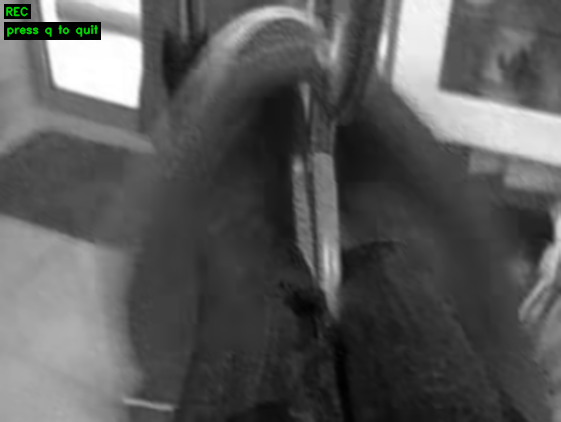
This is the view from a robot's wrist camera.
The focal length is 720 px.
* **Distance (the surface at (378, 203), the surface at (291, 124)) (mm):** 21
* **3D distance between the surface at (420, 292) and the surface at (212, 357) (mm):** 24
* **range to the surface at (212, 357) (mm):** 67
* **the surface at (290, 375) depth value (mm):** 63
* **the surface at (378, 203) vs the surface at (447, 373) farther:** surface at (378, 203)
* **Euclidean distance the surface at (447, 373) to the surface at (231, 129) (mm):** 55
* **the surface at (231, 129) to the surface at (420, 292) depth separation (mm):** 31
